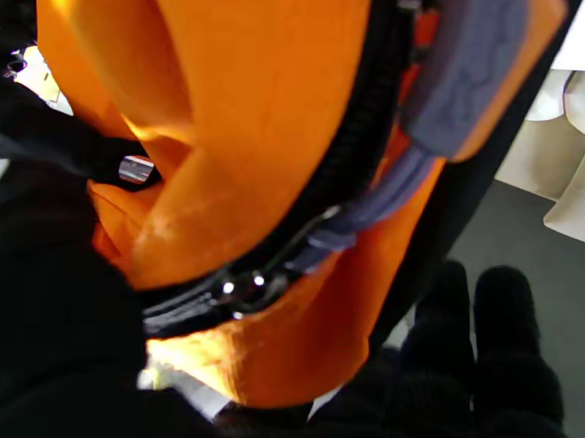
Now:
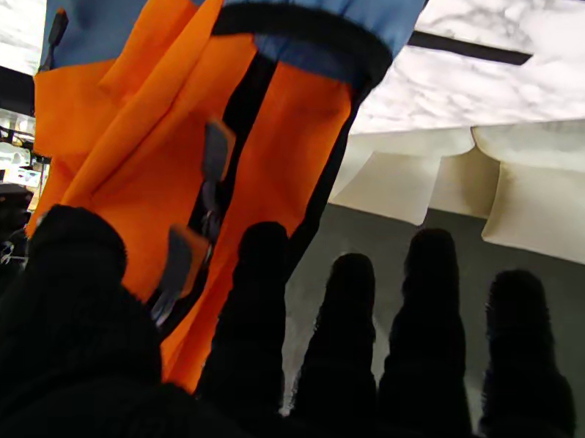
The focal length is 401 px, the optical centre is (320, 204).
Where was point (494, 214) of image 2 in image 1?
[565, 198]
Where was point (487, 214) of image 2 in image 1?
[557, 196]
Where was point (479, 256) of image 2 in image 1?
[538, 241]
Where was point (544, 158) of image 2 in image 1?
out of view
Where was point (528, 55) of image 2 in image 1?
out of view
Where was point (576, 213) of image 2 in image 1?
out of view
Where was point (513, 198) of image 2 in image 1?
out of view
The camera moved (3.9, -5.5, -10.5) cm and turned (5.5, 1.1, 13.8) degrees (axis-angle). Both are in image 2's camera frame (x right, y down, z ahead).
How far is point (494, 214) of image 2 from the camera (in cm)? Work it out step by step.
Match in image 1: (565, 198)
Lens distortion: small
Without the rotation = (565, 198) rotated by (-5.5, -1.1, -13.8) degrees = (550, 179)
Disparity in x = 550 - 494 = 56 px
Pixels from centre = 550 - 320 = 230 px
Depth = (focal length * move right - pixels from centre * move ahead) / disparity = (401 * 3.9 - 230 * (-10.5)) / 56 = (1563.9 - (-2415)) / 56 = 3978.9 / 56 = 71.1 cm
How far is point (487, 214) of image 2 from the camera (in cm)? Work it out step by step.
Match in image 1: (557, 196)
Lens distortion: small
Without the rotation = (557, 196) rotated by (-5.5, -1.1, -13.8) degrees = (542, 179)
Disparity in x = 542 - 487 = 55 px
Pixels from centre = 542 - 320 = 222 px
Depth = (focal length * move right - pixels from centre * move ahead) / disparity = (401 * 3.9 - 222 * (-10.5)) / 55 = (1563.9 - (-2331)) / 55 = 3894.9 / 55 = 70.8 cm
